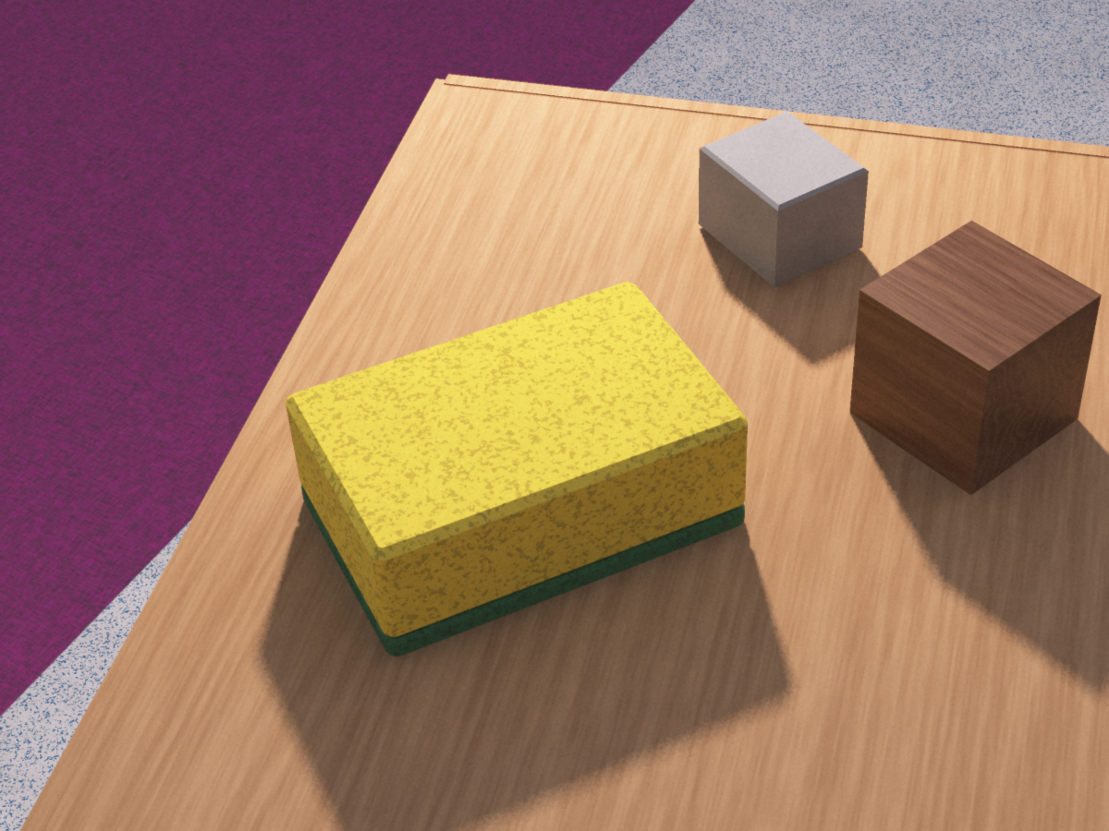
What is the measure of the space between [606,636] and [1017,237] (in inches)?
7.49

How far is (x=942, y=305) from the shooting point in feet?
1.550

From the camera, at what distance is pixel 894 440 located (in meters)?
0.497

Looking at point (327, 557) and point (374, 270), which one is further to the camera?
point (374, 270)

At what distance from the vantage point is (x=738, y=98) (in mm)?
1527

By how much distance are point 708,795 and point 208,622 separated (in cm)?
12.8

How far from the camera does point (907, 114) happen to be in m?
1.501

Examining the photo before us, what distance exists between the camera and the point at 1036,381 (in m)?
0.474

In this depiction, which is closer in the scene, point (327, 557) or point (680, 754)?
point (680, 754)

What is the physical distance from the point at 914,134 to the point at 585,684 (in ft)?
0.779

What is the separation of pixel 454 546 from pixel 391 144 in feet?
7.736

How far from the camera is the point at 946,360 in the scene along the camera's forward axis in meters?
0.465

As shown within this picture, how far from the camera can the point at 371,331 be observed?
0.539m

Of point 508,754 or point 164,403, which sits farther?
point 164,403

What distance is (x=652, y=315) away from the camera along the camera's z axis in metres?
0.483

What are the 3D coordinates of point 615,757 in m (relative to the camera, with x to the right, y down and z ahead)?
(0.014, 0.076, 0.428)

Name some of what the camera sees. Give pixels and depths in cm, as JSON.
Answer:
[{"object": "block", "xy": [782, 198], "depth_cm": 52.8}]

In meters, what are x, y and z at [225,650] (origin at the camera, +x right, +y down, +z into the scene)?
(-0.077, 0.055, 0.455)
